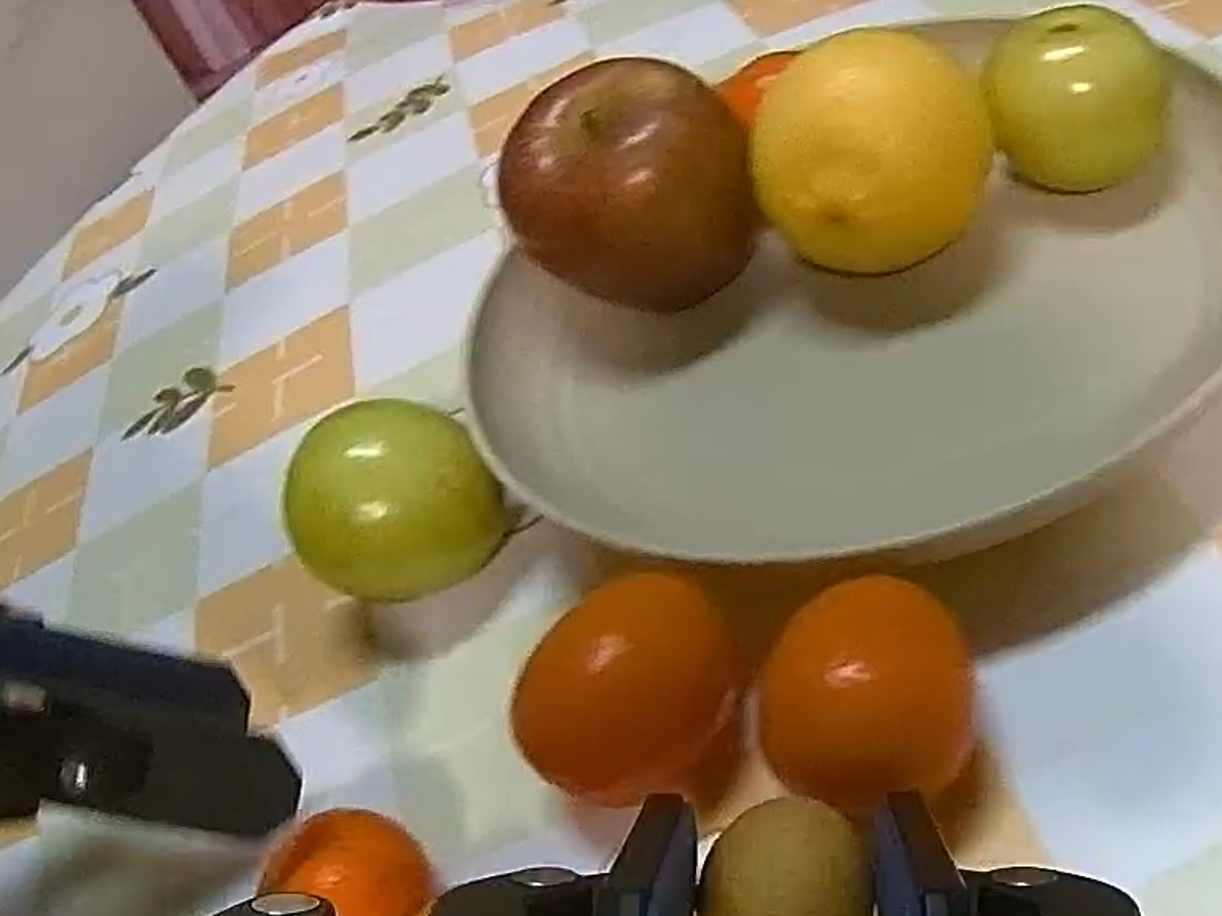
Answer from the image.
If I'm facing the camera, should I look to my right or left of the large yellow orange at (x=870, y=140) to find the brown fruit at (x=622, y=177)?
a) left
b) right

b

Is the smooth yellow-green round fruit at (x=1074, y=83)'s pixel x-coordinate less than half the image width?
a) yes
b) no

b

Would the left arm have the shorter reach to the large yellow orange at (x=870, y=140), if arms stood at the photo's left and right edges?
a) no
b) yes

a

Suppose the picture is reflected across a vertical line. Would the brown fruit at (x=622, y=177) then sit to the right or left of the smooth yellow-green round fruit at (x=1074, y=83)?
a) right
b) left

a

